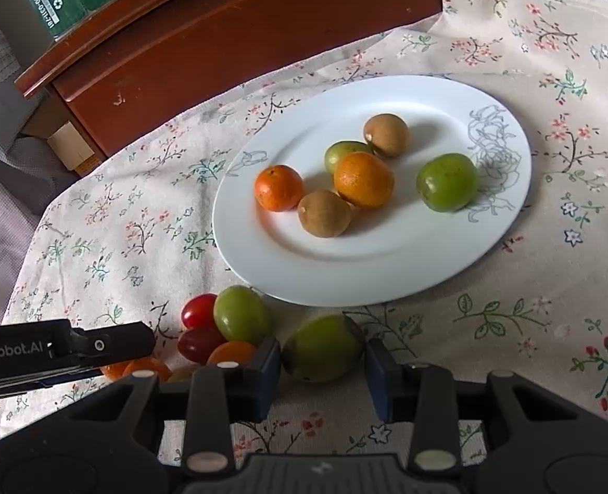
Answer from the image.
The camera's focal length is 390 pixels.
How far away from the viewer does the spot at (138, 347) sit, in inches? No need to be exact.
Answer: About 7 inches
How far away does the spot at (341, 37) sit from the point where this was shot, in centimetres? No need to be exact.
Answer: About 35 centimetres
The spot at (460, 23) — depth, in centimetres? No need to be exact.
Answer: About 32 centimetres
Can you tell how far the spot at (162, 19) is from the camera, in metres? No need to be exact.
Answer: About 0.31 metres
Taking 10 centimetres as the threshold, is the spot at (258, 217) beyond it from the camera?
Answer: Yes
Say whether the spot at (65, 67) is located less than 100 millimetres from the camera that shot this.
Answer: No
